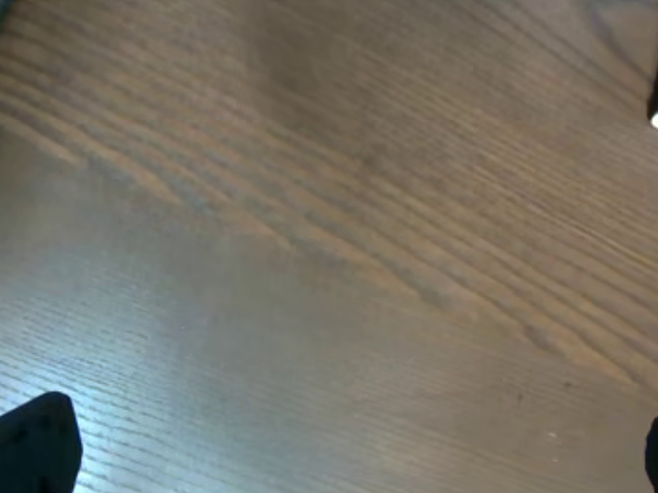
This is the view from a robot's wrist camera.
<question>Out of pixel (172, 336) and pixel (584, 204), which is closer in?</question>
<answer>pixel (172, 336)</answer>
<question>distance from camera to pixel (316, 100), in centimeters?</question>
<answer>38.0</answer>
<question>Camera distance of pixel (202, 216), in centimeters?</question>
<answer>36.8</answer>
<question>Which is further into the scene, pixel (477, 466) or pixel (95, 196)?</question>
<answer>pixel (477, 466)</answer>
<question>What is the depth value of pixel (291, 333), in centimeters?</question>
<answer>38.1</answer>
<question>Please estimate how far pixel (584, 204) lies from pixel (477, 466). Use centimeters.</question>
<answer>19.9</answer>
